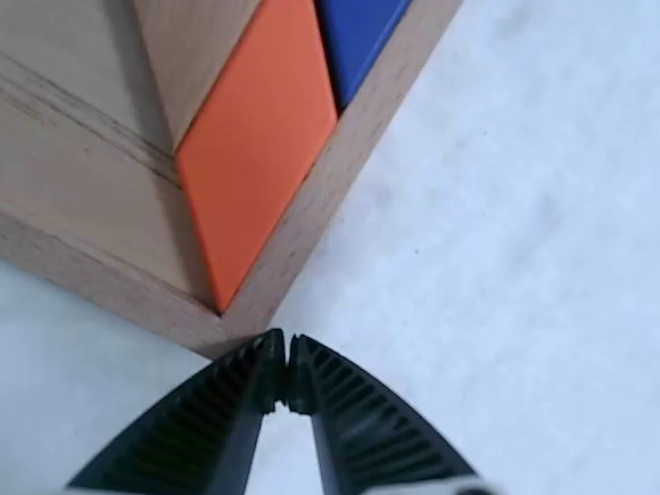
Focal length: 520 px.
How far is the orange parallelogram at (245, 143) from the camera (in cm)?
10.6
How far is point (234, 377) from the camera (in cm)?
10.6
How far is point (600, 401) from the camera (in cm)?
14.2
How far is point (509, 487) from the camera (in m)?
0.143
